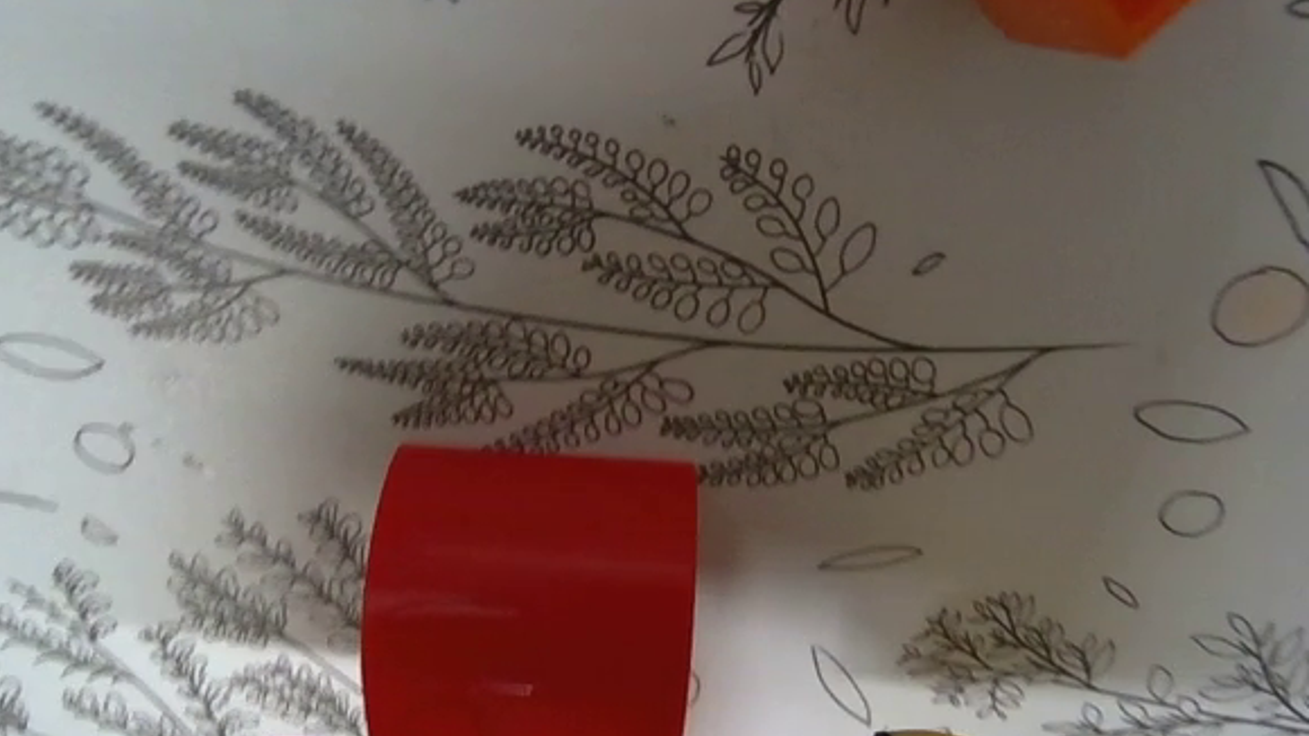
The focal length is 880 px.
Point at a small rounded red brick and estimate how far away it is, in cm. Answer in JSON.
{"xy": [531, 667], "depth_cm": 8.3}
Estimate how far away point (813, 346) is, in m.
0.09
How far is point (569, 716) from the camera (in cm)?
8.4
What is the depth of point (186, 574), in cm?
10.4
